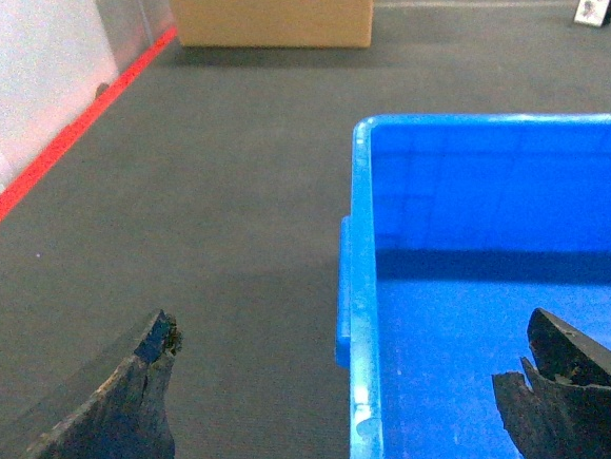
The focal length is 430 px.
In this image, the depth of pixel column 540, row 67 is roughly 86.0 centimeters.
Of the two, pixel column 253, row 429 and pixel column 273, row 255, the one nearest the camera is pixel column 253, row 429.
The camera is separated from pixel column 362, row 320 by 22.7 centimeters.
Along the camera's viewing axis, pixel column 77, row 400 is 7.4 centimeters out.
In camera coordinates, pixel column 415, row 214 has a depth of 43.0 centimeters.
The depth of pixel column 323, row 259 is 48.4 centimeters.
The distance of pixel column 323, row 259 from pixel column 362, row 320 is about 25.8 centimeters.
